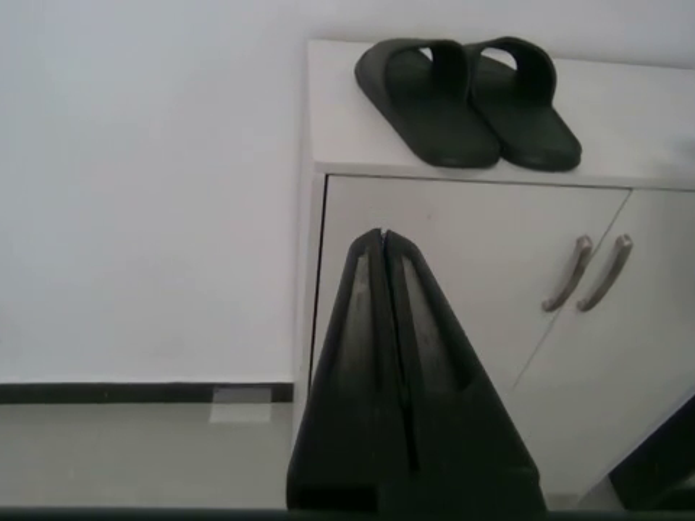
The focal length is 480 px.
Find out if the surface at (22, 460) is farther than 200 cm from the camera no
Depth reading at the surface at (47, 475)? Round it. roughly 89 cm
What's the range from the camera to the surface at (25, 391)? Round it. roughly 93 cm
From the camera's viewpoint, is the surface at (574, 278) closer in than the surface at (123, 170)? yes
